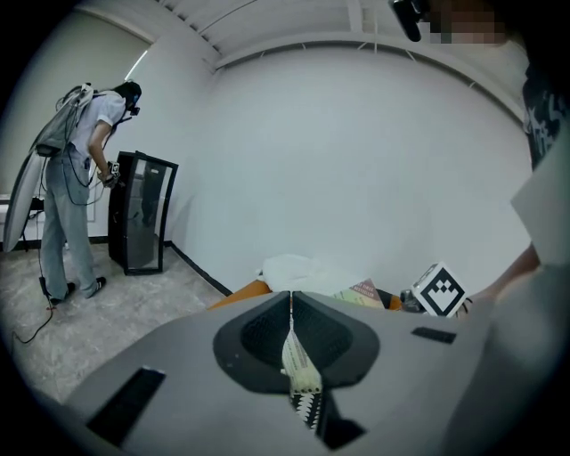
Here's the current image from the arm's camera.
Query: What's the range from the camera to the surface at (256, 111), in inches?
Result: approximately 37.2in
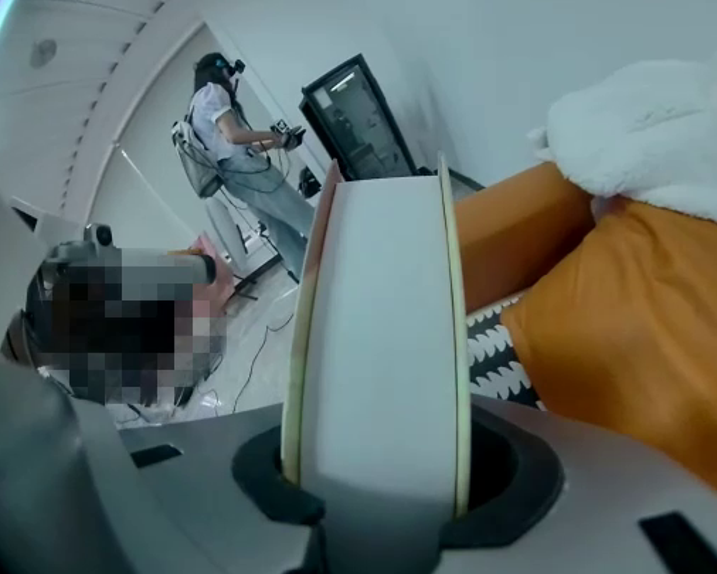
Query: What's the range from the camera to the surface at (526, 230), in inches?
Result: approximately 9.2in
